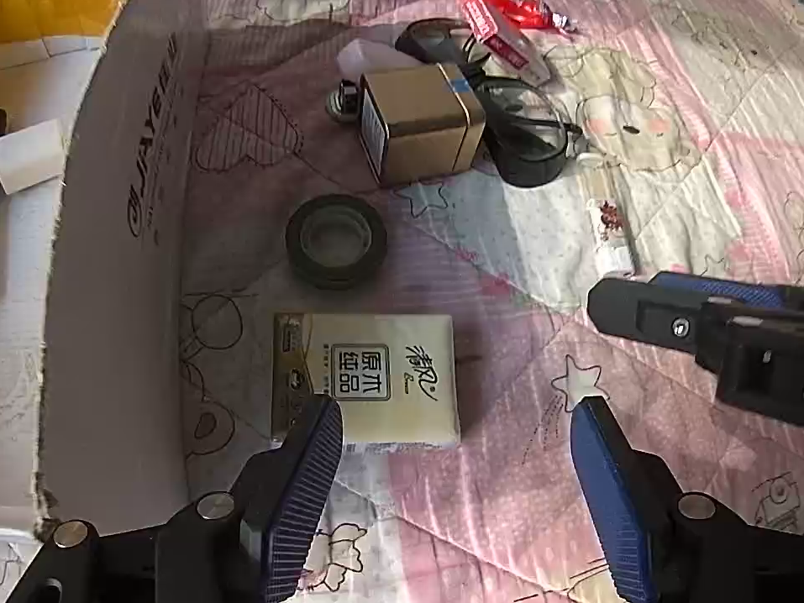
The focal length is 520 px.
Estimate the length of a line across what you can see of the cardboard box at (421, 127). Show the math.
True span ≈ 5.8 cm
Endpoints: (412, 68), (430, 177)
Span in the image = √((430 - 412)² + (177 - 68)²) = 110 px
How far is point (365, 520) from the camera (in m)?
0.19
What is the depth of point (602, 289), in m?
0.17
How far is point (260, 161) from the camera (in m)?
0.26
